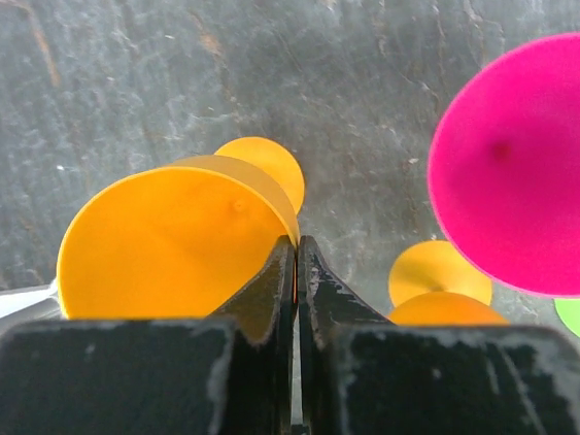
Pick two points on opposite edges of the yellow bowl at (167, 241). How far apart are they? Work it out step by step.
Physical span ≈ 7.7 cm
Edge pixels: (63, 239), (298, 234)
Span in pixels = √((298 - 63)² + (239 - 234)²) = 235 px
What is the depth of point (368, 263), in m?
0.318
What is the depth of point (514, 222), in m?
0.183
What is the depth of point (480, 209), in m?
0.187
